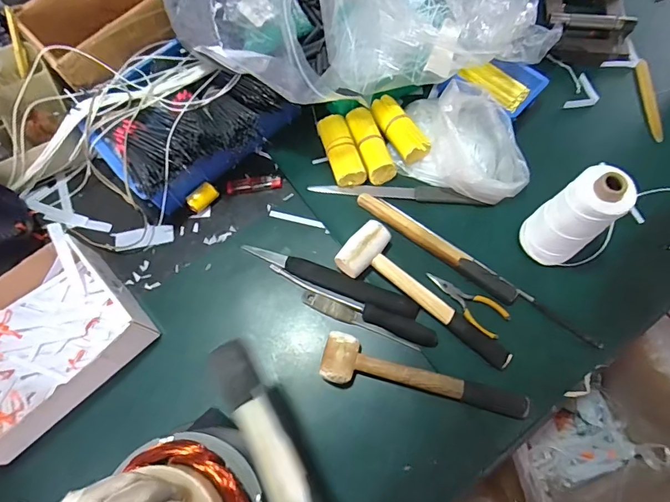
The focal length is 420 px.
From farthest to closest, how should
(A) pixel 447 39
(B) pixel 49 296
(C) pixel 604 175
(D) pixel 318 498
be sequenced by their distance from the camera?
(A) pixel 447 39
(B) pixel 49 296
(D) pixel 318 498
(C) pixel 604 175

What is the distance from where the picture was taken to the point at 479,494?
1.187 metres

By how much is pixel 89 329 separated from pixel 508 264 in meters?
0.607

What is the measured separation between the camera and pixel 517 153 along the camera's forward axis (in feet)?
2.101

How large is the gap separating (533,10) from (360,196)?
39.3cm

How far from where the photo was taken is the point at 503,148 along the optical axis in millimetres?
658

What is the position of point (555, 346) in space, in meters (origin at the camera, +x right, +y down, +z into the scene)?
(0.290, 0.126, 0.556)

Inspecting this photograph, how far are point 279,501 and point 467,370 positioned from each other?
30.3 cm

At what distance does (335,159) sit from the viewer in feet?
2.127

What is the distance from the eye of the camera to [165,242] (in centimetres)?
64.9

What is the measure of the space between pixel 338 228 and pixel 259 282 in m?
0.142

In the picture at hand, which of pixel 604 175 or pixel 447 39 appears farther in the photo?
pixel 447 39

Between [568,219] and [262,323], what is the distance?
41.7cm

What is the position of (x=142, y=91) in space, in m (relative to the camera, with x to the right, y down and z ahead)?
(-0.272, -0.226, 0.598)

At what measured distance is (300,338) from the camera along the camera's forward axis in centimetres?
58.4

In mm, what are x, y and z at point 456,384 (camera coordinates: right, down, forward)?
(152, 168, 532)

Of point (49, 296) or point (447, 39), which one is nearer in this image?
point (49, 296)

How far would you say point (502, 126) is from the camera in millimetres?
651

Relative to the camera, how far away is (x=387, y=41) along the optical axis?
0.620 metres

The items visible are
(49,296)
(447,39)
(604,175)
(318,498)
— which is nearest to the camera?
(604,175)

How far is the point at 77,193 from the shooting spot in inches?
27.03

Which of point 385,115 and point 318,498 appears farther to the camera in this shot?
point 385,115

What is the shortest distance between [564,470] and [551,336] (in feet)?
2.180
